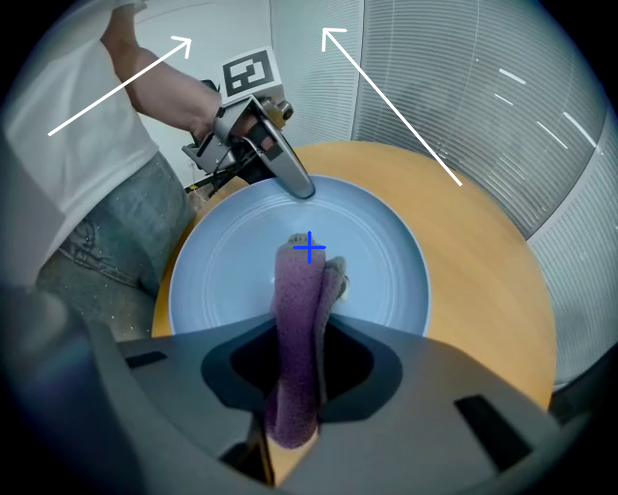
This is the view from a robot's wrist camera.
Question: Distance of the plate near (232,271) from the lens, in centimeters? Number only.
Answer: 15.3

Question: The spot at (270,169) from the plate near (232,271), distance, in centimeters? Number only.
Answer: 12.4

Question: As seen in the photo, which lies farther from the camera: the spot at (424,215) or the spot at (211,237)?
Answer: spot at (424,215)

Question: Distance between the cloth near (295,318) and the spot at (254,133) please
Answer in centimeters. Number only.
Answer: 18.2

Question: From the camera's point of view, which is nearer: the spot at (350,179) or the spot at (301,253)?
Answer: spot at (301,253)

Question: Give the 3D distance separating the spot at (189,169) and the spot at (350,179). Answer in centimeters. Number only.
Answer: 206.1

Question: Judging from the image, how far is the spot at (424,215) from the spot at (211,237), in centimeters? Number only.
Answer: 34.1

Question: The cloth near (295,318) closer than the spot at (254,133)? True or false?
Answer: True

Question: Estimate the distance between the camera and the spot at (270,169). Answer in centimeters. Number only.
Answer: 15.5

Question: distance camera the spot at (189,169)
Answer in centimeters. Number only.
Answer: 140.1

